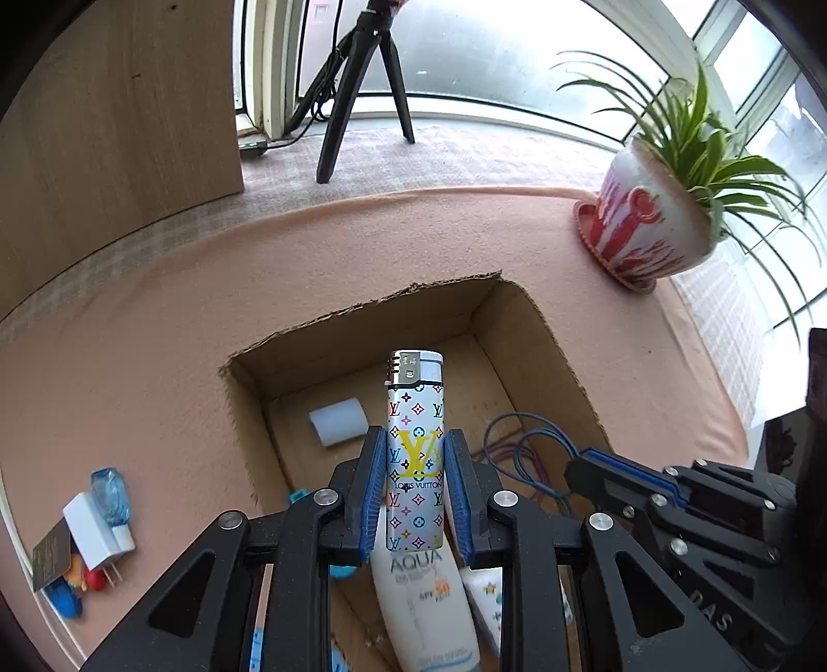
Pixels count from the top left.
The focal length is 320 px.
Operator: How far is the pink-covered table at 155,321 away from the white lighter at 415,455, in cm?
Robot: 23.1
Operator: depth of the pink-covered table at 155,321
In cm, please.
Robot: 19.2
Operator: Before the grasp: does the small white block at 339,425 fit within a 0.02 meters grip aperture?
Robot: no
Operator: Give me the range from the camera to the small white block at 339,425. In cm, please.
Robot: 18.5
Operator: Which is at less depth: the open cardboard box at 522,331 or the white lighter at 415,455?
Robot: white lighter
